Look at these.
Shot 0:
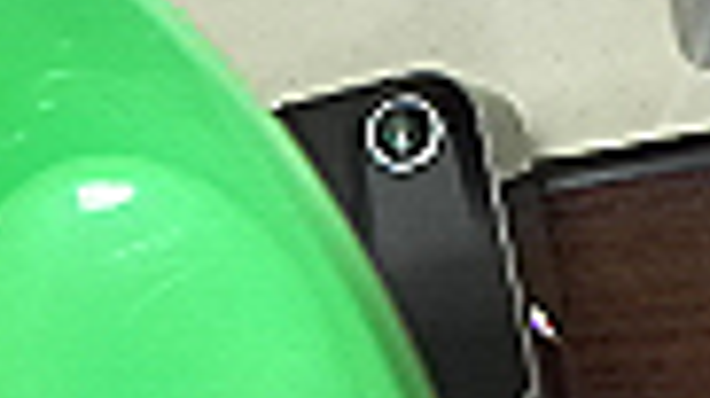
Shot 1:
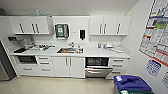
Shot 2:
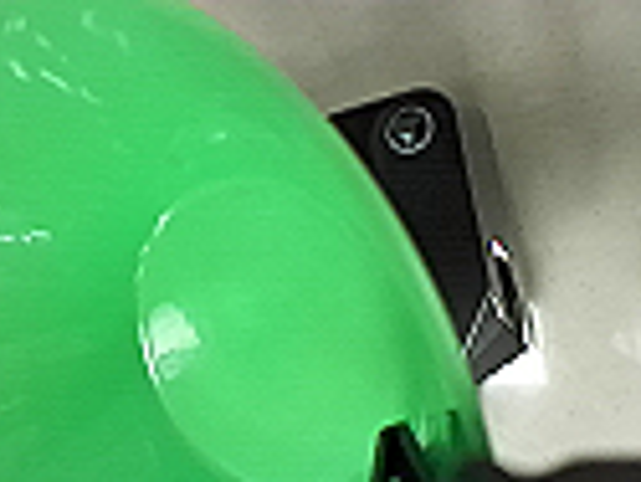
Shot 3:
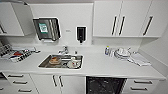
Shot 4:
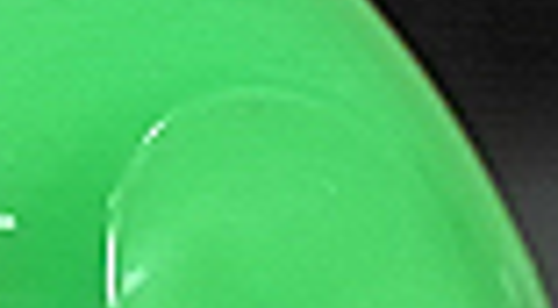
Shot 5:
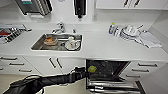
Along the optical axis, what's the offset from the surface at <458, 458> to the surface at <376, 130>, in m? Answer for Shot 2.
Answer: 0.442 m farther.
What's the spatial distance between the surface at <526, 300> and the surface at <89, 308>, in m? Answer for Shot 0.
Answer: 0.446 m or so.
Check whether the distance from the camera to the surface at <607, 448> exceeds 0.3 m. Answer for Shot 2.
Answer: yes
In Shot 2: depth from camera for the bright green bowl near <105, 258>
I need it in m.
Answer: The depth is 0.182 m.
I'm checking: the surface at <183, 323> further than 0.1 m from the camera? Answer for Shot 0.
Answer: yes
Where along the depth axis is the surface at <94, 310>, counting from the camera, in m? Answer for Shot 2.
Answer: Depth: 0.184 m.
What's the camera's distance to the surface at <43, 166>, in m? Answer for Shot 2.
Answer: Maybe 0.173 m.
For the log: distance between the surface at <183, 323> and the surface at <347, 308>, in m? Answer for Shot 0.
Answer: I get 0.074 m.
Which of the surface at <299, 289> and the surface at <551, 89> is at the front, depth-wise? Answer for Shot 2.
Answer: The surface at <299, 289> is nearer the lens.
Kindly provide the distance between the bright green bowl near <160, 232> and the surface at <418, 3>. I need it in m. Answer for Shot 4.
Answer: The distance is about 0.378 m.
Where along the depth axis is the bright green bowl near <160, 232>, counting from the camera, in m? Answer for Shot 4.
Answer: It's roughly 0.189 m from the lens.
